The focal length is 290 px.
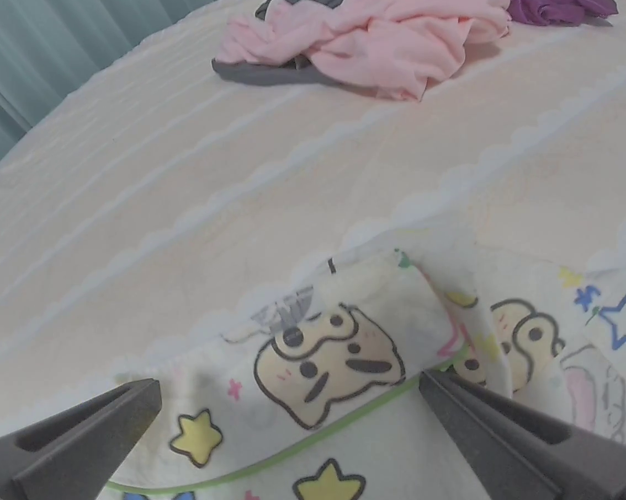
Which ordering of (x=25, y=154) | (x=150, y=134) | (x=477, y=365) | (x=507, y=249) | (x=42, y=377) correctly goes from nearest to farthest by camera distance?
(x=477, y=365) < (x=507, y=249) < (x=42, y=377) < (x=150, y=134) < (x=25, y=154)

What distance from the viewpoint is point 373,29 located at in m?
0.17

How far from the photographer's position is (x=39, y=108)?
2.743 ft

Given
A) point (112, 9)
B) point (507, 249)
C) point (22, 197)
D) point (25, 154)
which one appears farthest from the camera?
point (112, 9)

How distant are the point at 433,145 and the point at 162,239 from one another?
17.6cm

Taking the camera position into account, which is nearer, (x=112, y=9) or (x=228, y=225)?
(x=228, y=225)

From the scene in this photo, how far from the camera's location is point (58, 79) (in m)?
0.81

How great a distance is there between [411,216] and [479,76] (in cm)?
14.3

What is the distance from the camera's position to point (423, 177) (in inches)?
5.68

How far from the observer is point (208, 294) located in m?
0.14

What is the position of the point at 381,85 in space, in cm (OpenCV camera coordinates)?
(4.8, -11.0, 17.6)

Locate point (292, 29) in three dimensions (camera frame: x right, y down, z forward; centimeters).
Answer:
(-1.4, -19.4, 21.2)

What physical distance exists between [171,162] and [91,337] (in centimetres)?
15.1

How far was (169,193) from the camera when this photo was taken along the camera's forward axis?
0.20 meters

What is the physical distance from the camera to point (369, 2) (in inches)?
6.70

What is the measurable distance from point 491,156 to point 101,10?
4.649 ft

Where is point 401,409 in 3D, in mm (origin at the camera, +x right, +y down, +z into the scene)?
(33, 57, 95)

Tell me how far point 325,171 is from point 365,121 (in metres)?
0.05

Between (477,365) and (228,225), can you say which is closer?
(477,365)

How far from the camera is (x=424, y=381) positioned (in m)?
0.09

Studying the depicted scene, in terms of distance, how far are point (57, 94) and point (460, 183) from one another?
59.73 inches

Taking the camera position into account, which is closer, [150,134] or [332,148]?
[332,148]

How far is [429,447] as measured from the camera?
3.42 inches
